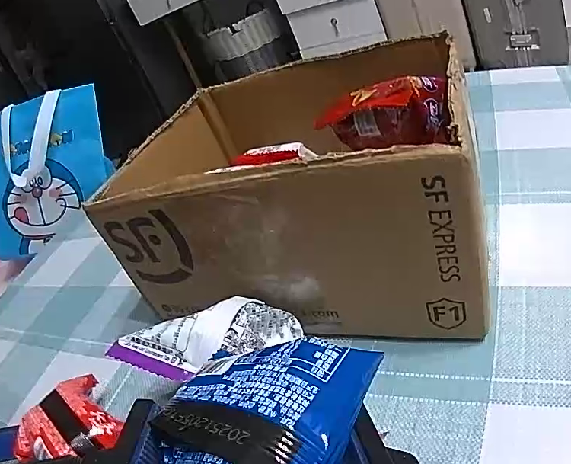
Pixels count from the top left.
The estimated depth of the box near column 303, row 244 from the camera is twenty centimetres.
When the spot at column 282, row 229 and the blue snack packet near column 265, row 442 are compared by camera distance, the farther is the spot at column 282, row 229.
Measured from the camera, the farther of the spot at column 562, row 224 and the spot at column 348, row 26 is the spot at column 348, row 26.
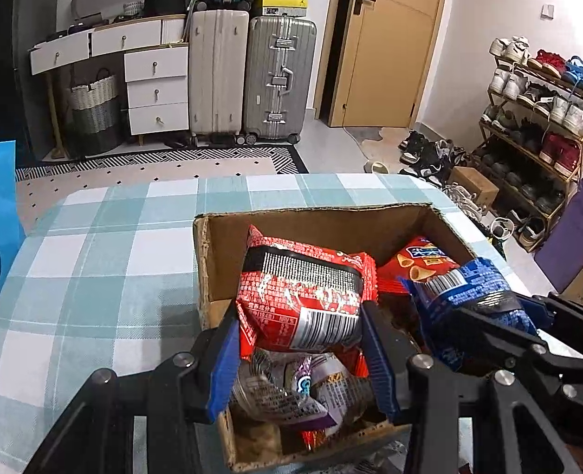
The estimated depth of the crinkled red foil snack packet near column 305, row 301 from the camera is eleven centimetres.
When the spot at column 82, row 182 and the open brown cardboard box near column 203, row 275 are compared by camera distance, the farther is the spot at column 82, row 182.
Measured from the camera, the farther of the spot at column 88, row 102 and the spot at column 437, row 320 is the spot at column 88, row 102.
